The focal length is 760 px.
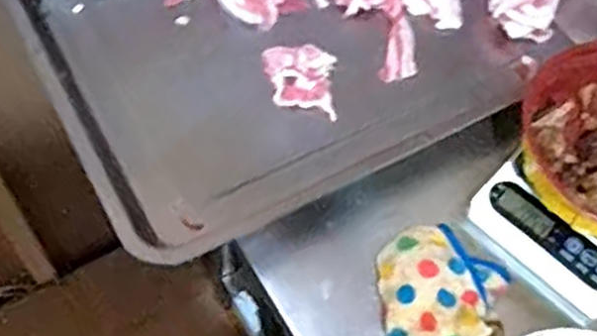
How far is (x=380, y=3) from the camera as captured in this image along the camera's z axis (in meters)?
0.70

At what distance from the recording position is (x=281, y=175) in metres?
0.62

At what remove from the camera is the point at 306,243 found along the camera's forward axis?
58.8 cm

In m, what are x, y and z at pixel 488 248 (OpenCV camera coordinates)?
(0.153, 0.065, 0.610)

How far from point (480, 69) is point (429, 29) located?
64 millimetres

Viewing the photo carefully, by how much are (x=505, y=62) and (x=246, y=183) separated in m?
0.27

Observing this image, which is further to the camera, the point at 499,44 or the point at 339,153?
the point at 499,44

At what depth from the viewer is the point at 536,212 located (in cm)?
61.2

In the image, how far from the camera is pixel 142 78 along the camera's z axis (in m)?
0.67

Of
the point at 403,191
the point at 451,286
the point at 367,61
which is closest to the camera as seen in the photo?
the point at 451,286

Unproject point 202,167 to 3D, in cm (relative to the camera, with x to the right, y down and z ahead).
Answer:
(-7.8, -0.1, 62.5)

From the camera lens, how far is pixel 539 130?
598 millimetres

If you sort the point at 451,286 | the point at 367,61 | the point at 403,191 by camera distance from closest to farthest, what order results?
the point at 451,286 → the point at 403,191 → the point at 367,61

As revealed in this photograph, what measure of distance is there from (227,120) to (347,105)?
103 millimetres

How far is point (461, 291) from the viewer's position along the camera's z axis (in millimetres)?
556

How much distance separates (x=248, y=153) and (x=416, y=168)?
0.14 m

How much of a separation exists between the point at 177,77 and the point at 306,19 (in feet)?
0.43

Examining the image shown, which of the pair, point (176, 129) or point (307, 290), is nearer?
point (307, 290)

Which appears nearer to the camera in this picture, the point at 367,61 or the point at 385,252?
the point at 385,252

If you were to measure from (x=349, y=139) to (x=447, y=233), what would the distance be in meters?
0.12

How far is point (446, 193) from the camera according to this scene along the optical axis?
621mm

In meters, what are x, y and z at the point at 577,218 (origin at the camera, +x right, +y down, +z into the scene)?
(0.215, 0.039, 0.580)

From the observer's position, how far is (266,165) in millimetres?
628
